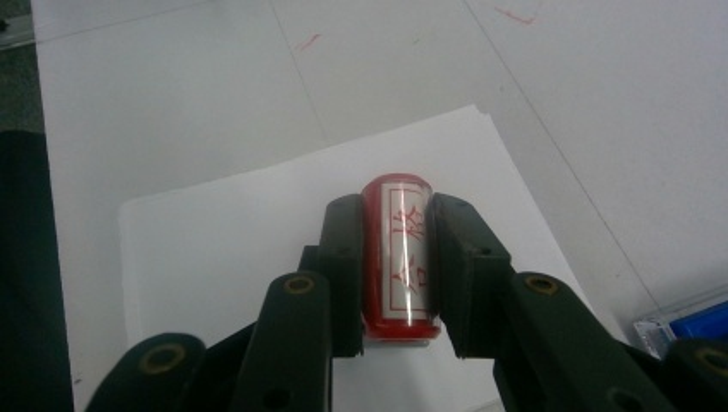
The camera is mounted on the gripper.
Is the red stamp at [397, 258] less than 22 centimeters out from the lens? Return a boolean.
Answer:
True
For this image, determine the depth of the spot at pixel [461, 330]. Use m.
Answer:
I'd estimate 0.078 meters.
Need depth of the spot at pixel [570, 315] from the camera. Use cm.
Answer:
Roughly 6.2 centimeters.
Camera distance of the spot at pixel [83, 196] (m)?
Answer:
Its depth is about 0.142 meters.
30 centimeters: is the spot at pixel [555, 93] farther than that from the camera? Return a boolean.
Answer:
False
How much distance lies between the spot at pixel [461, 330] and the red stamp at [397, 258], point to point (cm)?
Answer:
roughly 2.4 centimeters
